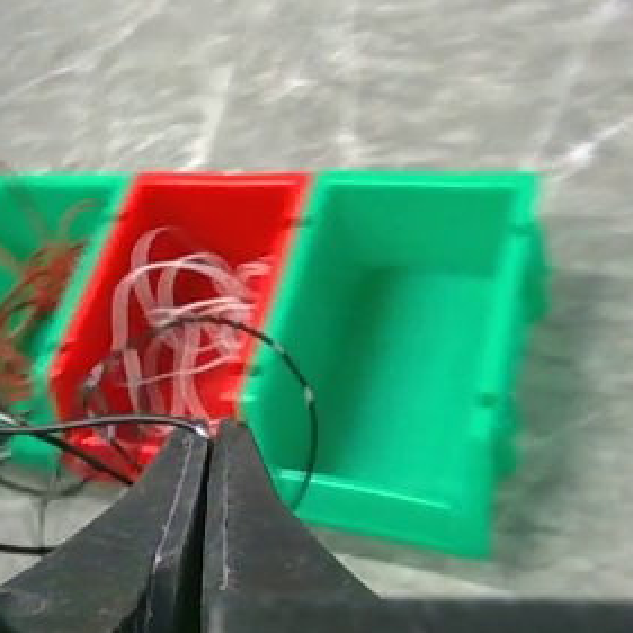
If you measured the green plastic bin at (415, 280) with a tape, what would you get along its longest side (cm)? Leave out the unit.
18.2
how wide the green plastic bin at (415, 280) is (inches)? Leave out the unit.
4.8
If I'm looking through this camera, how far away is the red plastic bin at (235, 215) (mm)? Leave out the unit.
530
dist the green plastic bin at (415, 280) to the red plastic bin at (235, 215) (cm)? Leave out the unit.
11.3
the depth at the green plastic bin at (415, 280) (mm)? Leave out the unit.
516
